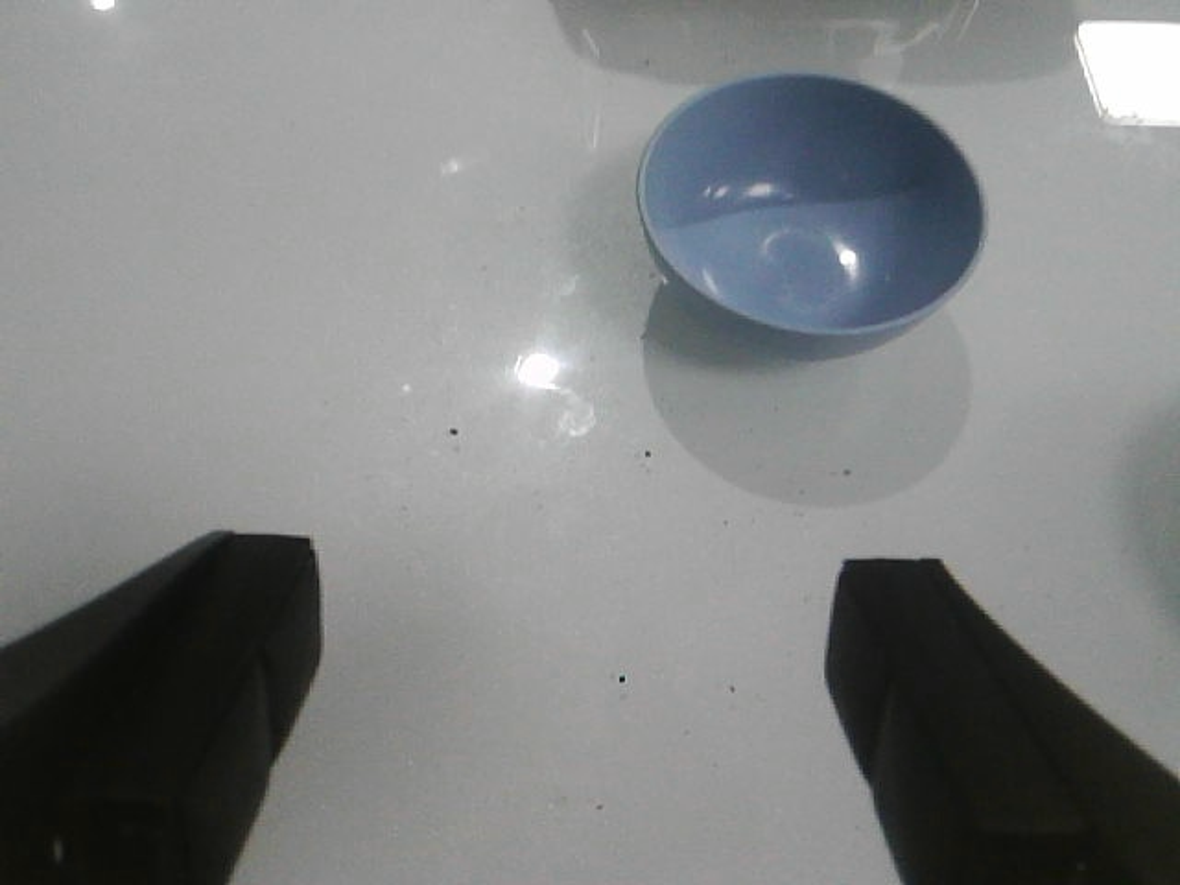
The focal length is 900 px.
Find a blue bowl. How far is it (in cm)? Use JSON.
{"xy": [804, 201], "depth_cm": 41.2}
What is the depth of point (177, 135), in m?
0.442
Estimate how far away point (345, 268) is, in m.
0.403
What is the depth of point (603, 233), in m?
0.414
